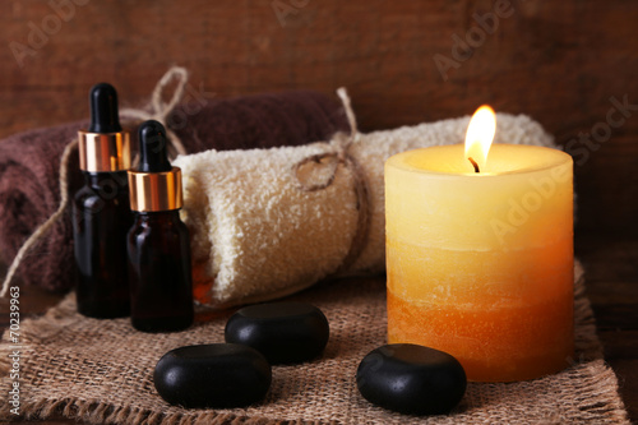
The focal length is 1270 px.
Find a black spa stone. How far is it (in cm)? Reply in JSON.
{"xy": [212, 375], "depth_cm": 45.5}
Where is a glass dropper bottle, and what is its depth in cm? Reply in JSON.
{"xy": [158, 240], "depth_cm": 53.5}
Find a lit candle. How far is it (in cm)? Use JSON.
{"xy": [482, 253], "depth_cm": 46.8}
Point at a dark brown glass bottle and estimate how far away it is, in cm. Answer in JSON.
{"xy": [101, 211], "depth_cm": 55.9}
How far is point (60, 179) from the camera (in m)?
0.574
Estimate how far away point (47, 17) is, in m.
0.694
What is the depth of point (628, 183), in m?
0.696
